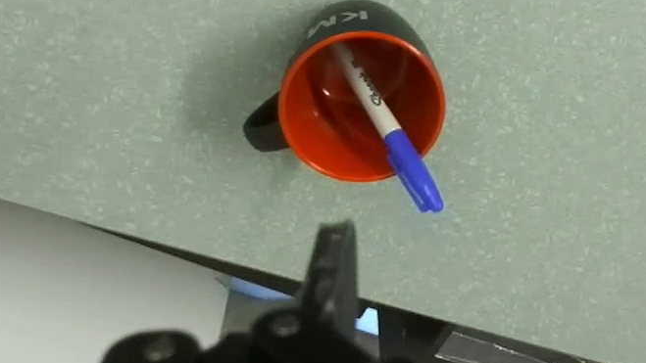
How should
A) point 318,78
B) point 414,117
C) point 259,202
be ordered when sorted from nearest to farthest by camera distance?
point 414,117 → point 318,78 → point 259,202

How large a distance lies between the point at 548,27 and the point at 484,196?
0.13m

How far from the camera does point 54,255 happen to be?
2.889 ft

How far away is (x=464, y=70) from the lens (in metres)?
0.46

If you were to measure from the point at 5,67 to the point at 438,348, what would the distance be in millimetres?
407

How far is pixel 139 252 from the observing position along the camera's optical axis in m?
0.94

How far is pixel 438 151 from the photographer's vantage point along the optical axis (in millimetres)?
488

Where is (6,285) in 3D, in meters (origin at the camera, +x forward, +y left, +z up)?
(0.825, 0.339, -0.112)

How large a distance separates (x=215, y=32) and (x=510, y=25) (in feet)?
0.60

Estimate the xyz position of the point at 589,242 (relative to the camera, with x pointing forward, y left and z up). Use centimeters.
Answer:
(52.4, -20.0, -4.6)

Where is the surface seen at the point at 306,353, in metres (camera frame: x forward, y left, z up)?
(0.111, 0.002, -0.026)

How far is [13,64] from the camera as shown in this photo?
1.534ft

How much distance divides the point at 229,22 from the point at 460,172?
18.5 cm

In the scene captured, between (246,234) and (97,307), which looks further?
(97,307)

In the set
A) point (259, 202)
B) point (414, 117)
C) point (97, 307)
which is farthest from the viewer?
point (97, 307)

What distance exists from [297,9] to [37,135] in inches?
7.58

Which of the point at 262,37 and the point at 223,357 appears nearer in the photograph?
the point at 223,357

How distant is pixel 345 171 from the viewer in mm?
403

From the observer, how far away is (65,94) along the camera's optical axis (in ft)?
1.57

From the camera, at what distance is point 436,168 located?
0.50m

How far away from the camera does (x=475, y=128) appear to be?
18.84 inches

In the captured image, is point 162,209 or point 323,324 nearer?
point 323,324

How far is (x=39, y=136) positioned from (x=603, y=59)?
371 mm
